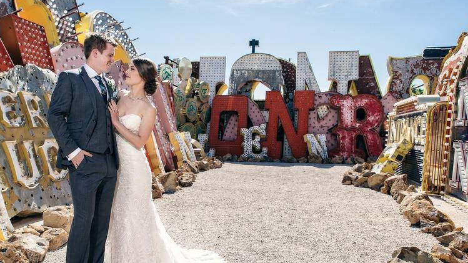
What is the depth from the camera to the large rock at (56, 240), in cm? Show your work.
Opposite edges: (41, 236), (68, 236)
Actual size across the view ≈ 27.8 cm
Apparent size = 68 - 41 = 27 px
Focal length ≈ 390 px
Depth = focal length · actual size / apparent size = 390 · 27.8 / 27 = 401.6 cm
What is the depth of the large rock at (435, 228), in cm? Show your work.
Opposite edges: (420, 228), (454, 229)
Actual size across the view ≈ 38.9 cm
Apparent size = √((454 - 420)² + (229 - 228)²) = 34 px
Depth = focal length · actual size / apparent size = 390 · 38.9 / 34 = 446.2 cm
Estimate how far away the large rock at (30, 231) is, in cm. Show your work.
Opposite edges: (15, 229), (43, 231)
Actual size across the view ≈ 29.1 cm
Apparent size = √((43 - 15)² + (231 - 229)²) = 28 px
Depth = focal length · actual size / apparent size = 390 · 29.1 / 28 = 405.3 cm
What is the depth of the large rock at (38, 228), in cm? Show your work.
Opposite edges: (27, 225), (52, 228)
Actual size across the view ≈ 26.3 cm
Apparent size = √((52 - 27)² + (228 - 225)²) = 25 px
Depth = focal length · actual size / apparent size = 390 · 26.3 / 25 = 410.3 cm
